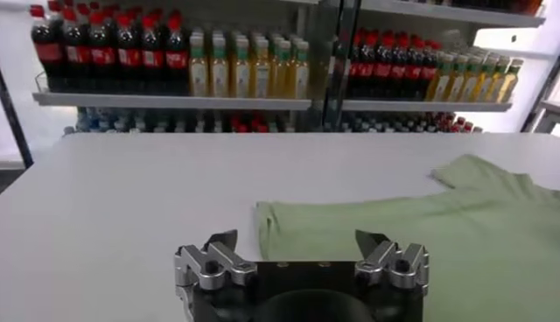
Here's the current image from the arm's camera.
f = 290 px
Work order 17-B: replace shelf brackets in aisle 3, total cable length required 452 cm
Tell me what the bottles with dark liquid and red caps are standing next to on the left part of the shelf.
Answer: They are next to a group of bottles holding yellowish liquid.
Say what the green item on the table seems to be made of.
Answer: It seems to be made of soft fabric.
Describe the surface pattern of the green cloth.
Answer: The green cloth is plain, with no printed pattern in view.
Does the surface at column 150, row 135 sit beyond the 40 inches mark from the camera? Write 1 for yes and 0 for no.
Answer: 0
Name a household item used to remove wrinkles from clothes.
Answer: An iron
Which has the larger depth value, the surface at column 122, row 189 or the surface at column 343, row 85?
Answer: surface at column 343, row 85
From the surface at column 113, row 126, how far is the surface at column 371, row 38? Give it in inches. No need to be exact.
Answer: 40
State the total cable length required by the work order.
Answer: 452 cm
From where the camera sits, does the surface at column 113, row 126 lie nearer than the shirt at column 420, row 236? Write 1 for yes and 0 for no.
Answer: 0
